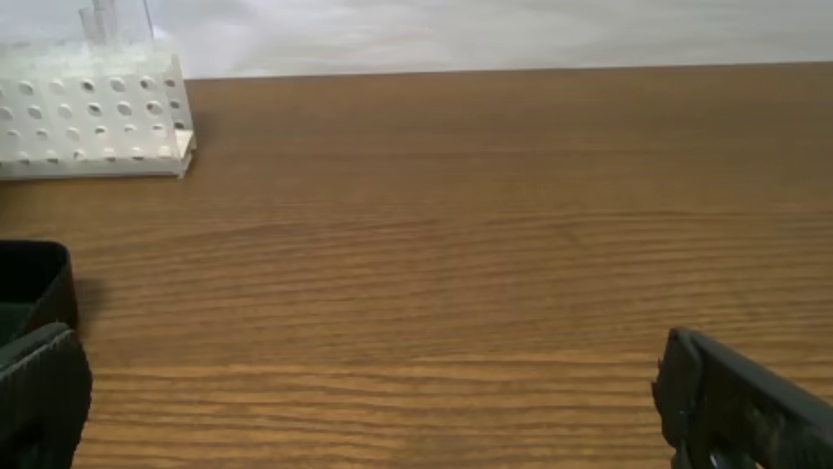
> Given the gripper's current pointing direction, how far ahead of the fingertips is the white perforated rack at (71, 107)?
Close to 31.1 centimetres.
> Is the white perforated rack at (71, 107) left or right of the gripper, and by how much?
I'd say 24.4 centimetres left.
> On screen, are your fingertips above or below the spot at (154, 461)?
In the picture, the fingertips are above the spot at (154, 461).
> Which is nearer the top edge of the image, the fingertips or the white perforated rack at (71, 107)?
The white perforated rack at (71, 107) is closer to the top edge than the fingertips.
